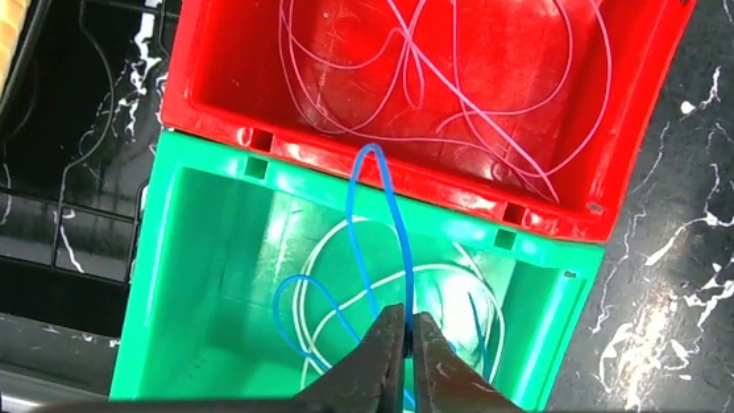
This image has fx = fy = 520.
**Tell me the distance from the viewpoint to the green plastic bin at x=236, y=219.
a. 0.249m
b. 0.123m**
a

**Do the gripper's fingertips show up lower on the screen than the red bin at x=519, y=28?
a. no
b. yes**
b

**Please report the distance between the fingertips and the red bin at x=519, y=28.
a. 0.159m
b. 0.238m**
a

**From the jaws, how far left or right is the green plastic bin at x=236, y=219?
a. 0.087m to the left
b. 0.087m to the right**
a

